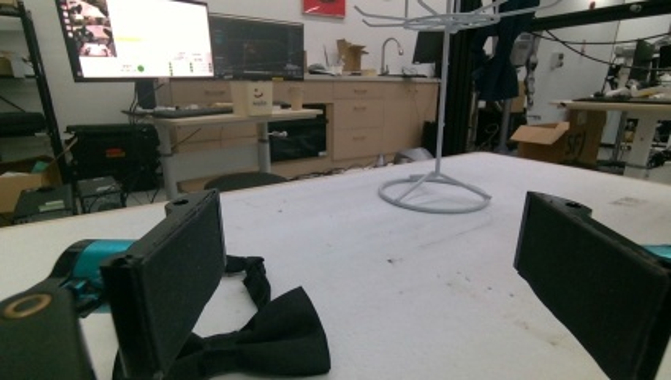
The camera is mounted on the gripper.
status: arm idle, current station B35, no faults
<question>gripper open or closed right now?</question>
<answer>It's open.</answer>
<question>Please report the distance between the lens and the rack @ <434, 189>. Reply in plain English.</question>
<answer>Close to 46.7 cm.</answer>
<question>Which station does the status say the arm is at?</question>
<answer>The status says the arm is at station B35.</answer>
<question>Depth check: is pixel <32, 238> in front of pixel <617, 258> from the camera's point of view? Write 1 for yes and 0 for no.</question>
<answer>0</answer>
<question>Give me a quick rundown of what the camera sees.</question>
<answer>A white tabletop fills the foreground, with a black bow tie lying near the left gripper finger and a light-coloured wire stand further back. Behind it is a lab-like room with monitors on a desk, wooden cabinets and drawers, and a sink. Cardboard boxes and other equipment sit along the sides.</answer>
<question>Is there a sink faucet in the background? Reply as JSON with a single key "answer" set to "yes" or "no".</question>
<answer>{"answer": "yes"}</answer>
